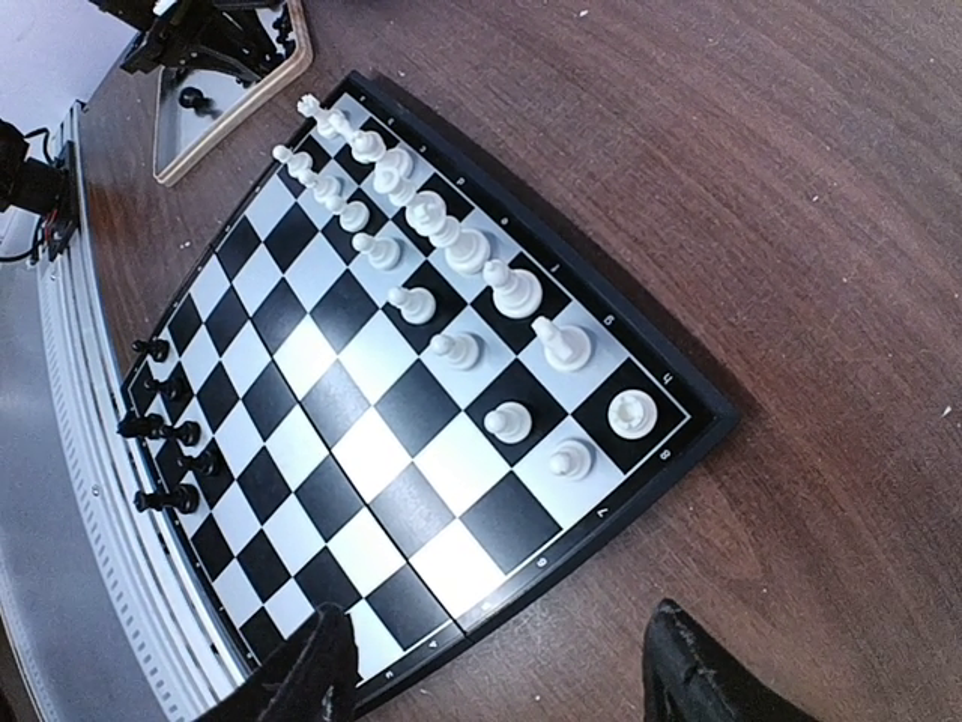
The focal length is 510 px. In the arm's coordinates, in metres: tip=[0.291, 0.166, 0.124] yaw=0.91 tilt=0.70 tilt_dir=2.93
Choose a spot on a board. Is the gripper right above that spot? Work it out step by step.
Board: pixel (366, 495)
Going straight down, the gripper lands at: (585, 549)
Error right in the picture ≈ -0.099 m
Error up in the picture ≈ 0.019 m
Picture right, in the arm's axes = (cos(yaw), sin(yaw)) = (cos(0.91), sin(0.91)) = (0.614, 0.790)
Picture up, in the arm's axes = (-sin(yaw), cos(yaw)) = (-0.790, 0.614)
Move = error right × picture right + error up × picture up = -0.099 × (0.614, 0.790) + 0.019 × (-0.790, 0.614) = (-0.076, -0.067) m
Goal = tip + move = (0.291, 0.166) + (-0.076, -0.067) = (0.215, 0.099) m
Length of the move = √((-0.076)² + (-0.067)²) = 0.101 m
Lined up (within 0.02 m)? 0.101 ≥ 0.02, so no
